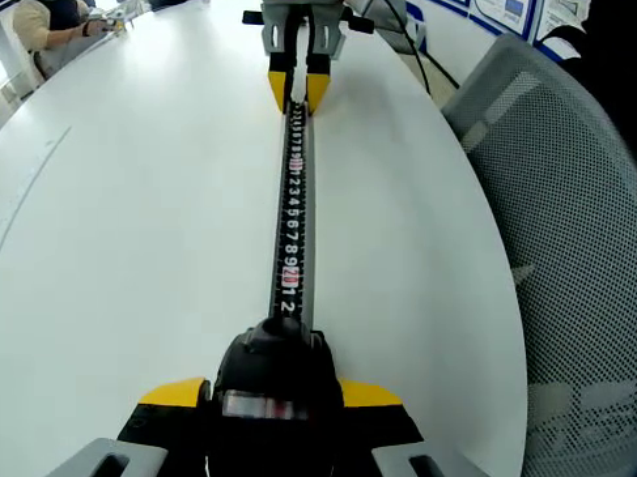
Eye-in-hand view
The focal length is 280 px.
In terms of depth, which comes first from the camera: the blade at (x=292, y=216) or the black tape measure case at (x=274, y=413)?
Of the two, the blade at (x=292, y=216) and the black tape measure case at (x=274, y=413), the one nearest the camera is the black tape measure case.

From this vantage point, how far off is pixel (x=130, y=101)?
Pixel (x=130, y=101) lies at roughly 33.5 cm from the camera.

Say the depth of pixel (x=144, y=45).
Pixel (x=144, y=45) lies at roughly 52.1 cm from the camera.

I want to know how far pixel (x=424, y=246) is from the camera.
Along the camera's viewing axis, pixel (x=424, y=246) is 21.5 cm out.

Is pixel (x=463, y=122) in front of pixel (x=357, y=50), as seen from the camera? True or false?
True.

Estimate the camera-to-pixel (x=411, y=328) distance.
The camera is separated from pixel (x=411, y=328) by 18.1 cm.

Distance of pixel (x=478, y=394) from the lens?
The range from the camera to pixel (x=478, y=394) is 15.7 cm.

